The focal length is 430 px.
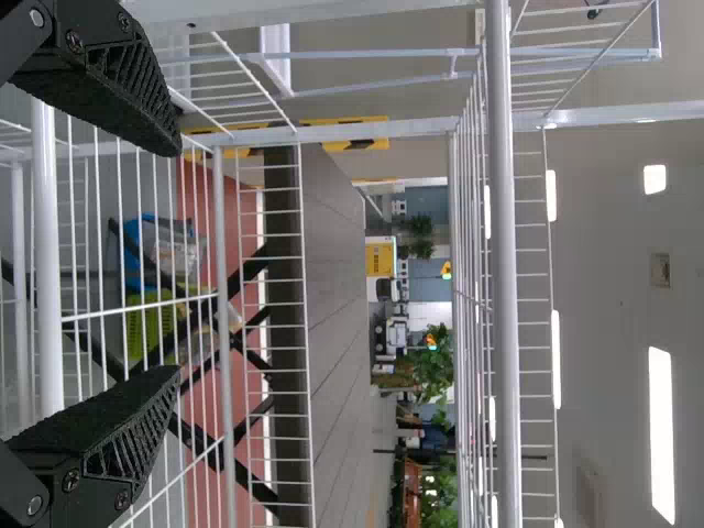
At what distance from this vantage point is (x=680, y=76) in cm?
135.7

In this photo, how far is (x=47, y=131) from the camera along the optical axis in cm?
26.9

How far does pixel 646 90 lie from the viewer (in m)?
1.375

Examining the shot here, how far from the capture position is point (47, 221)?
0.268m

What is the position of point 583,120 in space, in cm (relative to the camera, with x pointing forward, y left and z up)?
(45.8, -24.8, 14.9)

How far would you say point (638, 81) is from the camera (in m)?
1.378

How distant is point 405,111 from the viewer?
1.501m

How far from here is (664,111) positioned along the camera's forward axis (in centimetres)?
44.7

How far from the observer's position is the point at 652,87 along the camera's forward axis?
1371 mm

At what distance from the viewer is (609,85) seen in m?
1.394
